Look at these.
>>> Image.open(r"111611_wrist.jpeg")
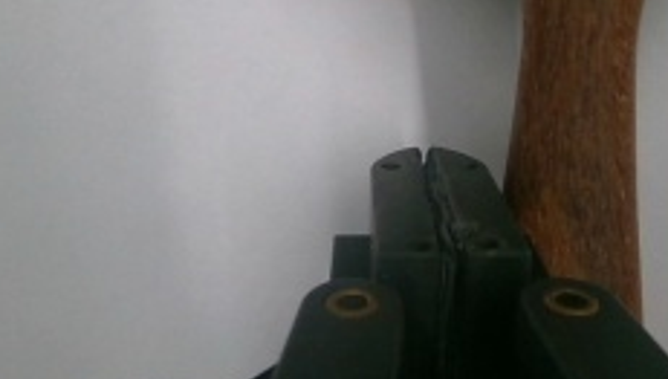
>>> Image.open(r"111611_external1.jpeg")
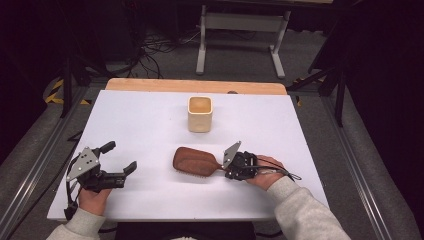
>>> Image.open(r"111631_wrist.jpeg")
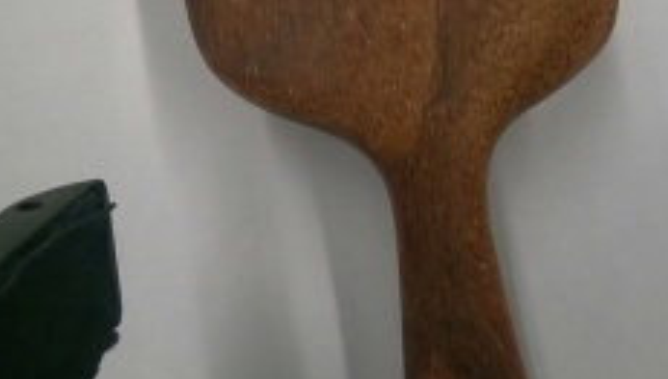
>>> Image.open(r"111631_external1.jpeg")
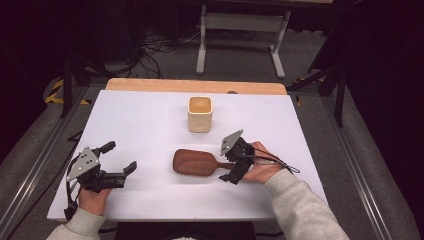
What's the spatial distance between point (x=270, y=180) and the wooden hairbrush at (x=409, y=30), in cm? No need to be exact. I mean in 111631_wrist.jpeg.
5
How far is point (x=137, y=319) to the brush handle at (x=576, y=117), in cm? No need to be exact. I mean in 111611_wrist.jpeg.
8
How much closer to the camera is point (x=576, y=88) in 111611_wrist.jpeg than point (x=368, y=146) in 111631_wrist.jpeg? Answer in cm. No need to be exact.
3
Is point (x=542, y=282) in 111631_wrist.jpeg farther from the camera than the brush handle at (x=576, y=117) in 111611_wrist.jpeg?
Yes
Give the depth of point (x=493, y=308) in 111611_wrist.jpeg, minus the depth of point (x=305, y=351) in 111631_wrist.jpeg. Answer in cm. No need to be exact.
-6
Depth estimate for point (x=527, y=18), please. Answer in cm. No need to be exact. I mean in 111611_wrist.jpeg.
8
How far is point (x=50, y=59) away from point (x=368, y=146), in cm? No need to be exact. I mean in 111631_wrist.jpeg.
8
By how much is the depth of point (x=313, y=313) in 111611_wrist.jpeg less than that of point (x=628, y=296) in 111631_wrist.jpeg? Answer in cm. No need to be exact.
7
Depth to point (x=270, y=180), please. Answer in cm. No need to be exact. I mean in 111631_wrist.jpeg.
14
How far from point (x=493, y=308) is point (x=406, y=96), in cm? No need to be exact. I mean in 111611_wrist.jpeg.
5
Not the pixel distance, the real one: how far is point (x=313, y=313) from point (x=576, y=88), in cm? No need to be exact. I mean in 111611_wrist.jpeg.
5
